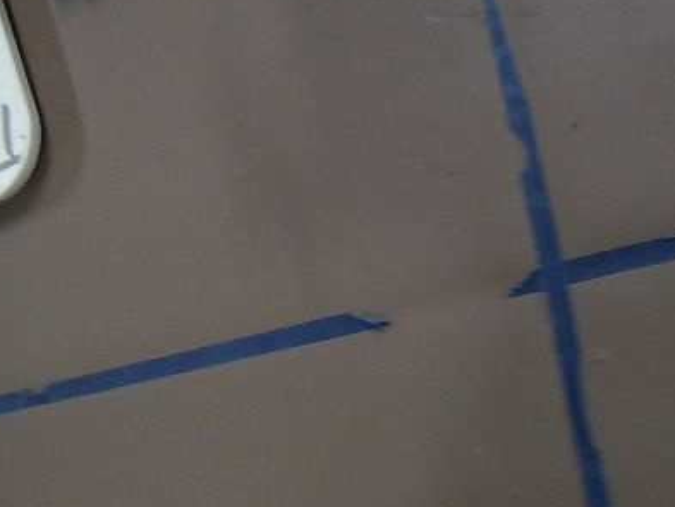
Where along the depth axis is the spot at pixel (134,45), counting from the camera? No need to be exact. Use a full sentence.
The range from the camera to the spot at pixel (134,45) is 39 centimetres.
What's the spatial distance between the spot at pixel (404,483) and the spot at pixel (600,42)? No need to be exact. Use a full sentence.
Taking depth into account, the spot at pixel (404,483) and the spot at pixel (600,42) are 20 centimetres apart.
What depth would a depth sensor at the camera report for the spot at pixel (540,90)? No need to be exact. Use a full sentence.
From the viewpoint of this photo, the spot at pixel (540,90) is 32 centimetres away.
depth of the spot at pixel (600,42)
No need to be exact. Use a full sentence.
The distance from the camera to the spot at pixel (600,42) is 31 centimetres.
Distance, the spot at pixel (72,385) to the spot at pixel (284,105)? No need to be exact. Use a full sentence.
Measured in 3D, the distance from the spot at pixel (72,385) to the spot at pixel (284,105) is 17 centimetres.
Work out how far the spot at pixel (284,105) is from the camera's viewpoint. No need to be exact. Use a full sentence.
Measured from the camera, the spot at pixel (284,105) is 37 centimetres away.
Depth estimate for the spot at pixel (404,483), please. No need to be exact. Use a full sentence.
The estimated depth of the spot at pixel (404,483) from the camera is 34 centimetres.
